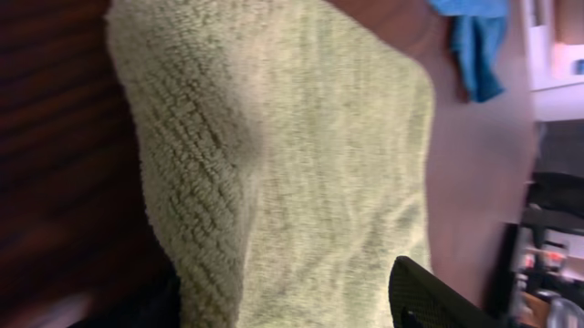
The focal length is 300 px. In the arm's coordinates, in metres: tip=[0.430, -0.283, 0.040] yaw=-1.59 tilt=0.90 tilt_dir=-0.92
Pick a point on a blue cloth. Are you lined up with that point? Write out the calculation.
Blue cloth: pixel (477, 36)
Where the gripper would land if lowered straight down: (223, 247)
Gap right in the image: about 0.301 m
Gap up in the image: about 0.189 m
Image right, in the arm's axes = (cos(yaw), sin(yaw)) = (cos(-1.59), sin(-1.59)) = (-0.019, -1.000)
Image up, in the arm's axes = (-sin(yaw), cos(yaw)) = (1.000, -0.019)
Move = gap right * image right + gap up * image up = 0.301 * (-0.019, -1.000) + 0.189 * (1.000, -0.019) = (0.183, -0.305) m
Goal = tip + move = (0.430, -0.283) + (0.183, -0.305) = (0.613, -0.588) m
Length of the move = sqrt(0.183^2 + (-0.305)^2) = 0.356 m
Lined up (within 0.02 m)? 0.356 >= 0.02, so no
